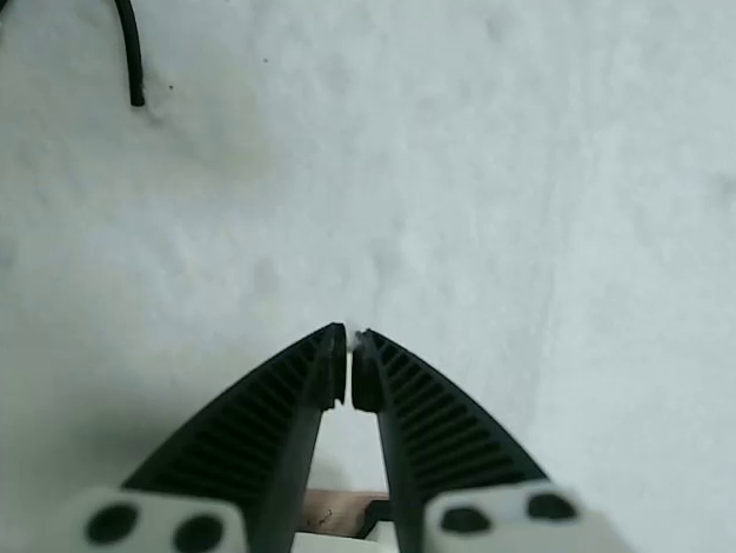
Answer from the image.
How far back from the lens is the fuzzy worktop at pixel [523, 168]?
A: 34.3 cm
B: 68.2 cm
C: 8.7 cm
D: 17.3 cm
D
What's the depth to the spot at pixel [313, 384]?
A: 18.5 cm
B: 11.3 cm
B
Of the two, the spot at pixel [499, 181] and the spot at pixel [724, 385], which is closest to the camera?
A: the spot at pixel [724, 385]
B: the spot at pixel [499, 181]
B
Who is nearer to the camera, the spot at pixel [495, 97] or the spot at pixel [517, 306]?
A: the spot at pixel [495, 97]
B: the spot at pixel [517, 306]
A
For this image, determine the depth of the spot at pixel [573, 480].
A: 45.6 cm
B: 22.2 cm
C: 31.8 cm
B
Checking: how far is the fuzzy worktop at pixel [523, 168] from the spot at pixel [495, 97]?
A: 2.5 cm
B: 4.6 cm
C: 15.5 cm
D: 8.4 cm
A
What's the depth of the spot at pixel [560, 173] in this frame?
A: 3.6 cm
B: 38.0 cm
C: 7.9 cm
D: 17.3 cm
D
